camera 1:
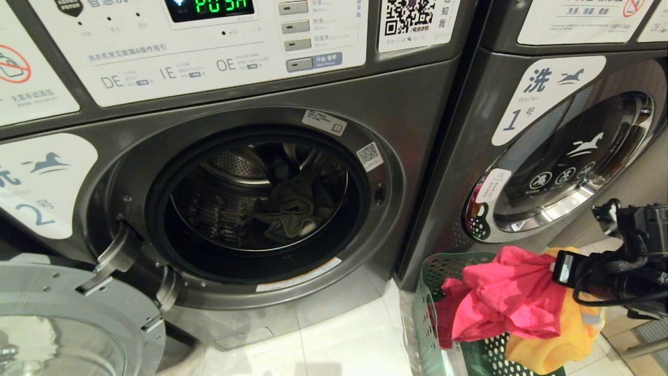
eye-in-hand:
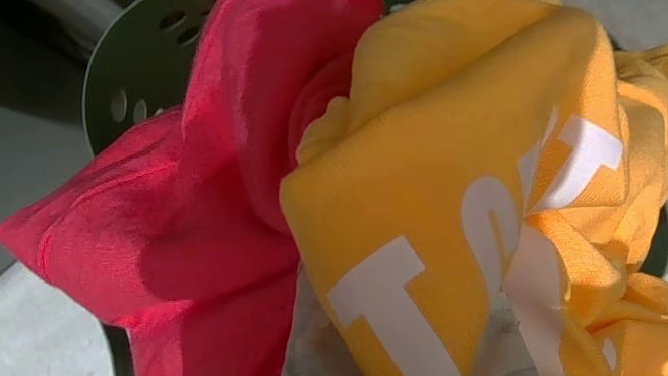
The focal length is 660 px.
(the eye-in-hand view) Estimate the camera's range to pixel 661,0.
70.2 centimetres
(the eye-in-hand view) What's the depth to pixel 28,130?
51.4 centimetres
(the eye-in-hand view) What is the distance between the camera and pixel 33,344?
71.8 centimetres
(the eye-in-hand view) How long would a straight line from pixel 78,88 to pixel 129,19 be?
14.5 centimetres
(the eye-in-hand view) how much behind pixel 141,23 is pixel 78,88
10.9 centimetres
